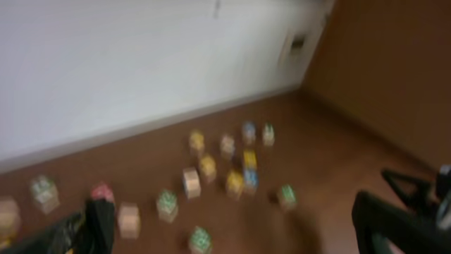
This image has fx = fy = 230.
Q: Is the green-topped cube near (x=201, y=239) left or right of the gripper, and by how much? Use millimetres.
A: 48 mm left
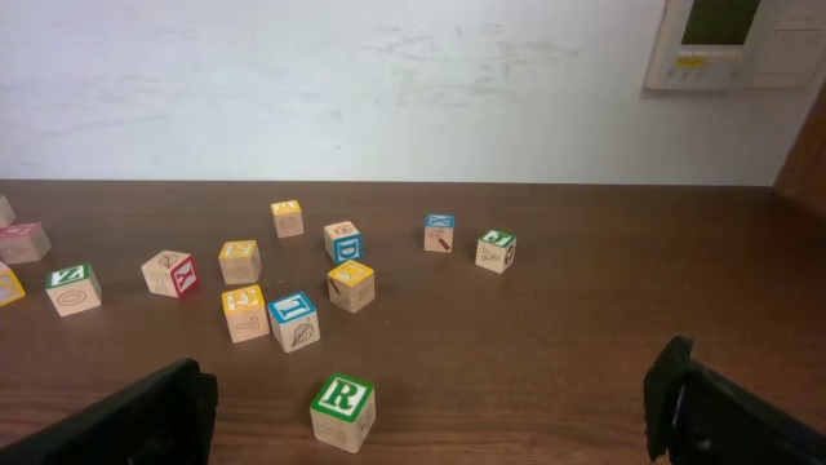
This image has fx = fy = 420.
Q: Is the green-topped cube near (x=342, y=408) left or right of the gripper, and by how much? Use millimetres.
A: 41 mm left
